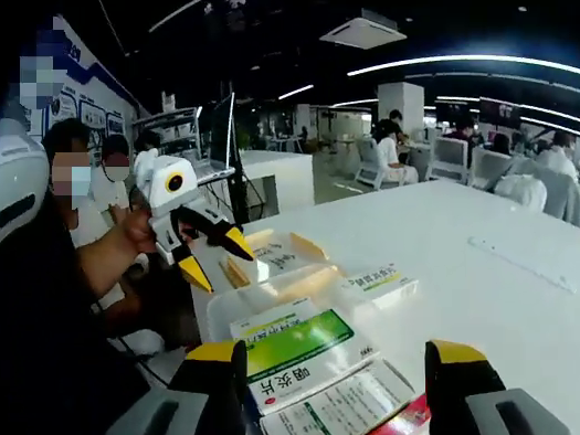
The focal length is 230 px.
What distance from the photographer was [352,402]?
13.6 centimetres

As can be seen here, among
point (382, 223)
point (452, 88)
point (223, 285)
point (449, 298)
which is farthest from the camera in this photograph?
point (452, 88)

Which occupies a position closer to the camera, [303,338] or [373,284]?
[303,338]

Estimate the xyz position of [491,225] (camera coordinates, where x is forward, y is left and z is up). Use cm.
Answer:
(41.9, -48.6, -0.7)

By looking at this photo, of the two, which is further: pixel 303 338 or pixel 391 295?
pixel 391 295

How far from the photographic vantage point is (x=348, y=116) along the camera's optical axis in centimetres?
445.4

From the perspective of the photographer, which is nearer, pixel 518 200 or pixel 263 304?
pixel 263 304

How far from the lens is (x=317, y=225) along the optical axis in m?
0.549

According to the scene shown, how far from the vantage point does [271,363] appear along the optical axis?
0.591ft

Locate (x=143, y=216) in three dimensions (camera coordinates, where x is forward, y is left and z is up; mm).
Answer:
(292, 215, 7)

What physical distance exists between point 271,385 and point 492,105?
139.29 inches

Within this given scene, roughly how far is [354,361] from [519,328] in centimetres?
25.1

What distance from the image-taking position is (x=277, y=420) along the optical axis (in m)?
0.134

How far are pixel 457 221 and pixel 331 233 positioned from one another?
0.316 meters

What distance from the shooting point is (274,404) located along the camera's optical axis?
0.468 ft

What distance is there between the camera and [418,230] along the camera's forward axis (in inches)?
18.03

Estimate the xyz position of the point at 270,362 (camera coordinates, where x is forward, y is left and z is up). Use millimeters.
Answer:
(181, 23, -128)

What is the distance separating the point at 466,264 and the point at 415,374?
0.246 meters

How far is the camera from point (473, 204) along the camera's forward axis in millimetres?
537

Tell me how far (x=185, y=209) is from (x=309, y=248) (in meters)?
0.229

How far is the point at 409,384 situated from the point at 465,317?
16.7 cm

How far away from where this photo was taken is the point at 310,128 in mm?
4903

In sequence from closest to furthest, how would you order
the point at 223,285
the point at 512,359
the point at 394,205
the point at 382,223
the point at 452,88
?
the point at 512,359 → the point at 223,285 → the point at 382,223 → the point at 394,205 → the point at 452,88
